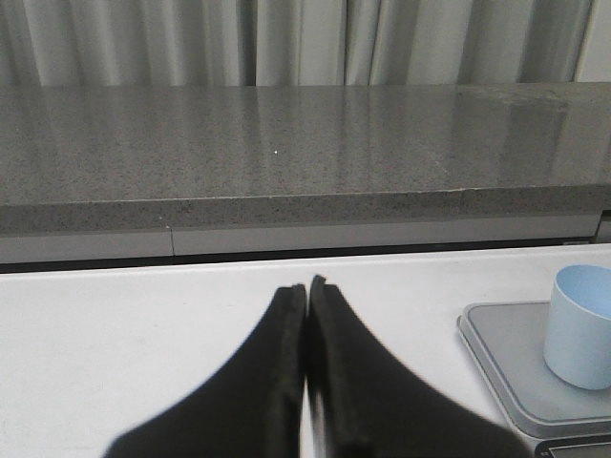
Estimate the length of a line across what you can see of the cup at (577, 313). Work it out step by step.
Actual size ≈ 10.0 cm
Endpoints: (577, 265), (577, 385)
Size in the image = 385 - 265 = 120 px
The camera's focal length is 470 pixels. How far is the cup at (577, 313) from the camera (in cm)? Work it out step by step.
Depth = focal length × actual size / size in the image = 470 × 10.0 / 120 = 39.2 cm
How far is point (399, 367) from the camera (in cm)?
7.9
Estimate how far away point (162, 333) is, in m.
0.50
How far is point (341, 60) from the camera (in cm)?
113.3
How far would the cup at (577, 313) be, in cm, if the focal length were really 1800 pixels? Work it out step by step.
Depth = focal length × actual size / size in the image = 1800 × 10.0 / 120 = 150.0 cm
